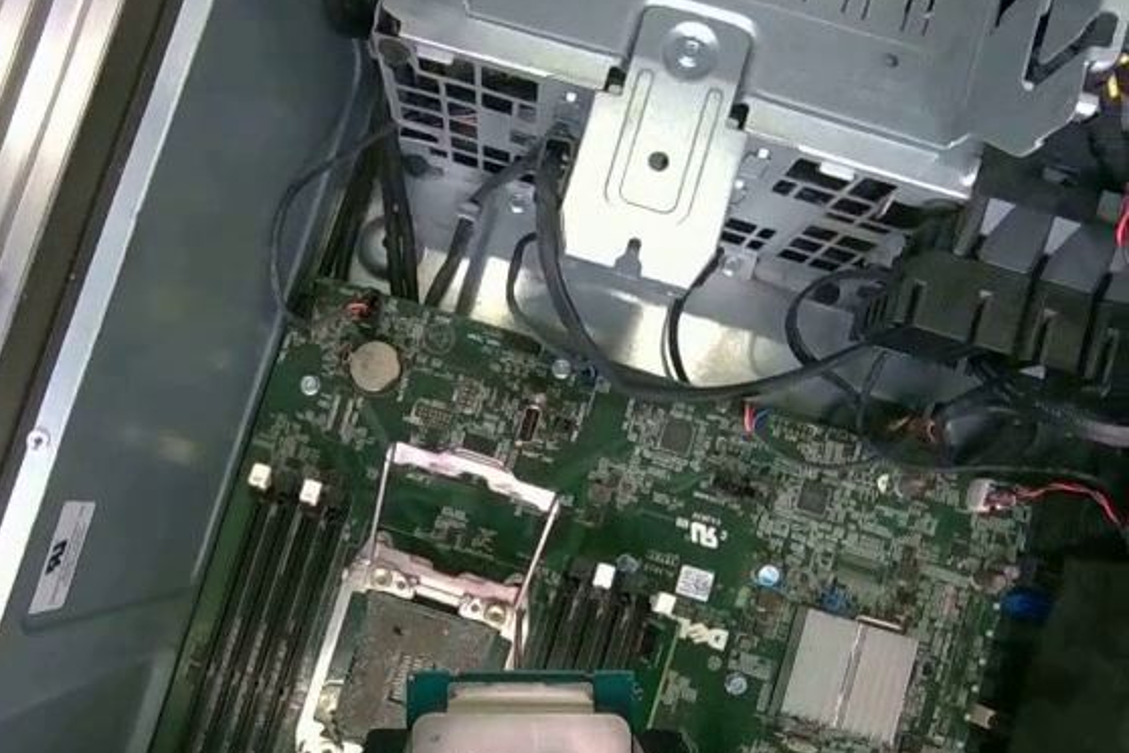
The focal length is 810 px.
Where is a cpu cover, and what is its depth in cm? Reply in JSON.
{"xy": [486, 470], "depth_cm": 31.5}
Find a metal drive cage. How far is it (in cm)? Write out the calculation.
Position in the image: (705, 98)
Edges: (397, 123), (1067, 123)
Apparent size = 1067 − 397 = 670 px
Actual size ≈ 21.6 cm
Depth = focal length × actual size ÷ apparent size = 810 × 21.6 ÷ 670 = 26.1 cm
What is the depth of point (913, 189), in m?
0.248
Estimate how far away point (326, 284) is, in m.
0.326
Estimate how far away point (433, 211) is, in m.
0.345
